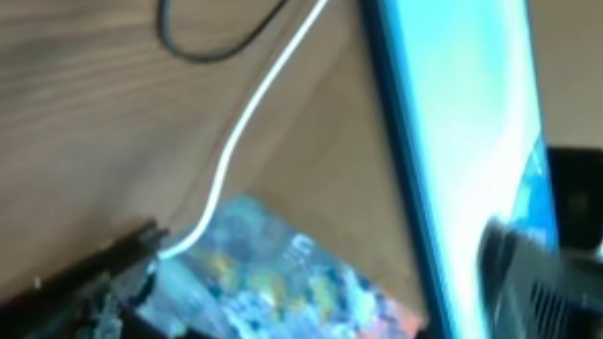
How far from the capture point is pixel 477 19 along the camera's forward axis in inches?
6.04

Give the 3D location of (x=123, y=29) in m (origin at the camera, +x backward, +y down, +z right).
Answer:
(-0.329, -0.069, -0.086)

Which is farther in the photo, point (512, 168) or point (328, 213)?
point (328, 213)

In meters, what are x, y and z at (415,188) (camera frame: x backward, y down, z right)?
(-0.142, 0.004, 0.025)

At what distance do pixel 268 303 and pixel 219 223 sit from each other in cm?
14.6

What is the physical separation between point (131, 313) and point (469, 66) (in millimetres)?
381

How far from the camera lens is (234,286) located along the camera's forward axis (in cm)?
107.9

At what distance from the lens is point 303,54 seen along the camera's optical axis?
0.745 metres

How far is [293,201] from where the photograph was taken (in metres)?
1.037

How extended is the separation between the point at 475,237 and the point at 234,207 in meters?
0.911

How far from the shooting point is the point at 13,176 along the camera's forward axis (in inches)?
13.08

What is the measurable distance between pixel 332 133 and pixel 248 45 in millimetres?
483

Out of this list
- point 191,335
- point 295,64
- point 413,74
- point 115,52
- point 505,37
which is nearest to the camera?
point 413,74

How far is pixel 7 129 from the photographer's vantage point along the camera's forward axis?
297 millimetres

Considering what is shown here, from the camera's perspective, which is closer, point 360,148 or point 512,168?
point 512,168

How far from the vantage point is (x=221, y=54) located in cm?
48.7

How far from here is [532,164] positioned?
0.185 metres

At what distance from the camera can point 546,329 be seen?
0.182 m

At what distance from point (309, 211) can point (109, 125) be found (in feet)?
2.161

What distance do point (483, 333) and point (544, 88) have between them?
0.827m

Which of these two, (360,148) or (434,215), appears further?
(360,148)

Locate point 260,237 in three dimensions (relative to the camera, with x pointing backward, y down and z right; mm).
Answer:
(-1057, 104, -60)

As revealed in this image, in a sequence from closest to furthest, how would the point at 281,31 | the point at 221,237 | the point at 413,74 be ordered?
the point at 413,74 → the point at 281,31 → the point at 221,237
